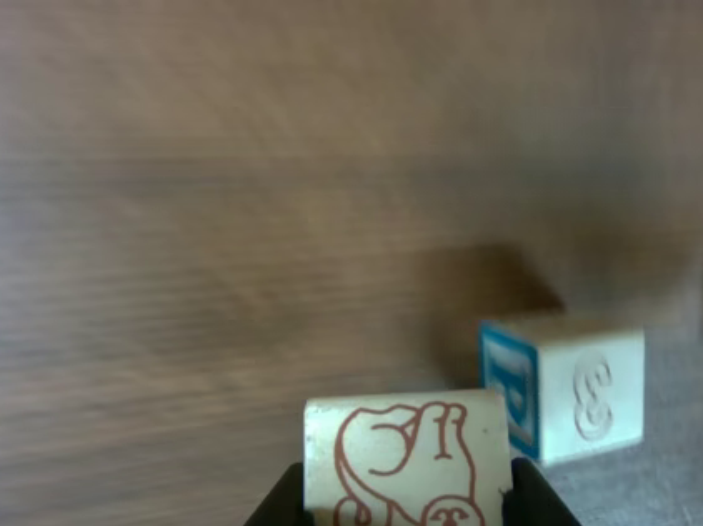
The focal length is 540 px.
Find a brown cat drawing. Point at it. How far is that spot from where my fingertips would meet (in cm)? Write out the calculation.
Where the fingertips would meet: at (411, 492), depth ≈ 9.5 cm
Brown cat drawing: at (402, 455), depth ≈ 7.9 cm
Ahead = object depth - fingertip depth = 7.9 - 9.5 = -1.6 cm
Right of the fingertips ≈ -0.1 cm
Down from the fingertips ≈ -1.1 cm
Distance = √(ahead² + right² + down²) = √((-1.6)² + (-0.1)² + (-1.1)²) = 1.9 cm
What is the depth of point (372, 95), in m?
0.131
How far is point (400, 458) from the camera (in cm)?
7.8
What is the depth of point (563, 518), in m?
0.071
